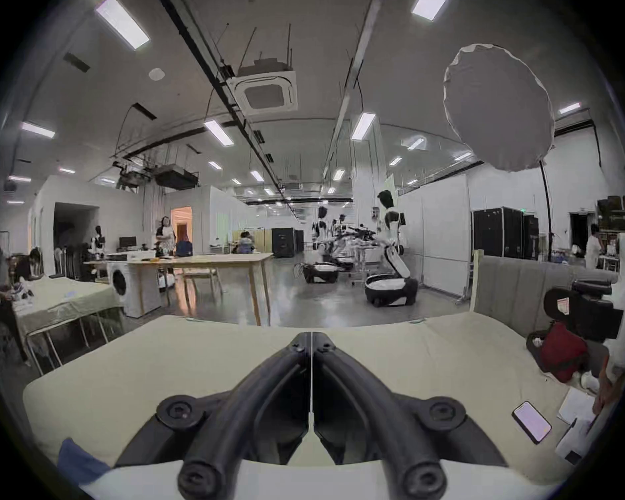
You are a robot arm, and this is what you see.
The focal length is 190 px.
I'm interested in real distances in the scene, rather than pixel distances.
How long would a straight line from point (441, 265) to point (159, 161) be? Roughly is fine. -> Approximately 9.3 metres.
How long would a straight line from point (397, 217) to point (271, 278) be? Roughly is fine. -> Approximately 3.3 metres.
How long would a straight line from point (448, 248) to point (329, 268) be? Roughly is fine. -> Approximately 2.2 metres.
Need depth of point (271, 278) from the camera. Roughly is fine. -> I'd estimate 4.5 metres.
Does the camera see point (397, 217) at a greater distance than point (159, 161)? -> nope
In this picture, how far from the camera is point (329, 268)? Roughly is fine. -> Its depth is about 3.7 metres.
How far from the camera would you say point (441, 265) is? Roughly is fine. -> Approximately 2.5 metres.
